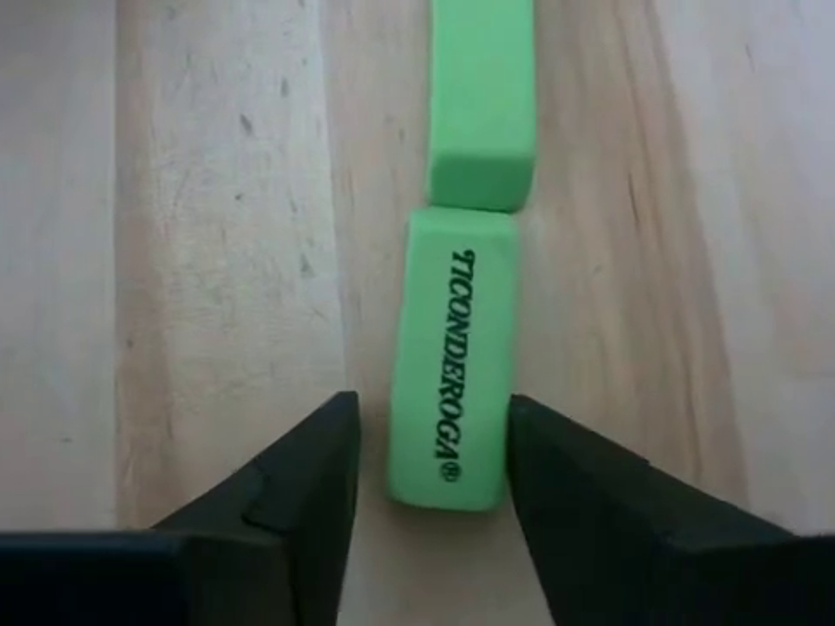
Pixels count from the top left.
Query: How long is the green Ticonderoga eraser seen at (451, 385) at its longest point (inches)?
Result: 2.2
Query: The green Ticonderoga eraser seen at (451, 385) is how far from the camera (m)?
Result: 0.103
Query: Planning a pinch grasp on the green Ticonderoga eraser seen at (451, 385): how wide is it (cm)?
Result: 2.1
